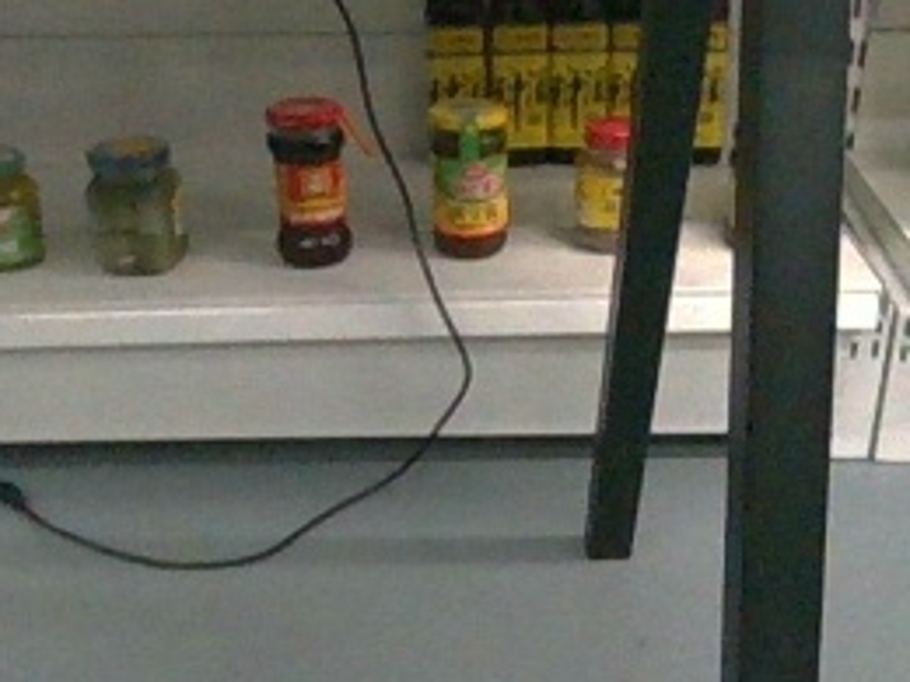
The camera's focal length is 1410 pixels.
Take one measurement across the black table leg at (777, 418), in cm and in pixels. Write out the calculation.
True size ≈ 4.0 cm
Edge pixels: (734, 417), (832, 421)
Size in pixels = √((832 - 734)² + (421 - 417)²) = 98 px
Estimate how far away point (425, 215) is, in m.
1.34
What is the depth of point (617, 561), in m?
1.15
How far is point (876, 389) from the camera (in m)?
1.25
